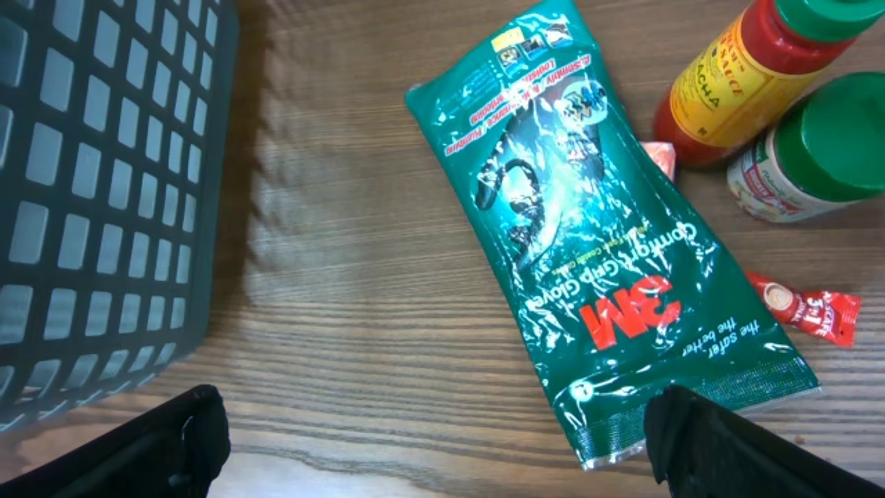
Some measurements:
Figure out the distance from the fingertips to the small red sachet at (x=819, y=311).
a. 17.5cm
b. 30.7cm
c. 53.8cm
b.

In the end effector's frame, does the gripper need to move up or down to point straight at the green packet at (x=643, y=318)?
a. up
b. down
b.

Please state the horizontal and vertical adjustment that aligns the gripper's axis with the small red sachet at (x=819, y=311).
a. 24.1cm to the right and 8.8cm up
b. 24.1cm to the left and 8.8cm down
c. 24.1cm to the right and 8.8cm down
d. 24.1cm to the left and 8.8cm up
c.

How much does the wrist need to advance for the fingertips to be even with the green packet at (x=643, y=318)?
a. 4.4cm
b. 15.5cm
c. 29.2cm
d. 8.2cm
b.

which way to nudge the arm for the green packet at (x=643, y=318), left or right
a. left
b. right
b.

